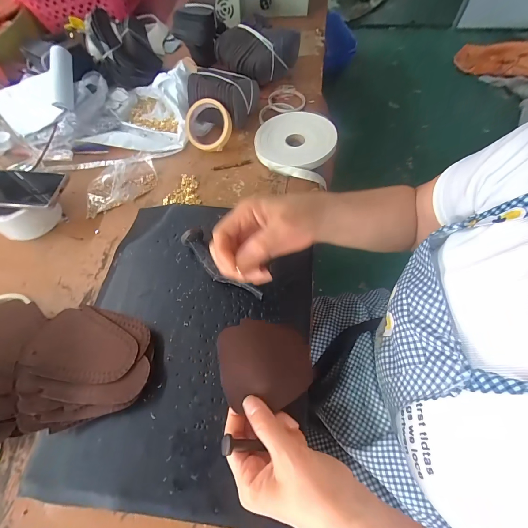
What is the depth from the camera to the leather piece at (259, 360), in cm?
28.9
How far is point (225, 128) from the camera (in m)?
0.546
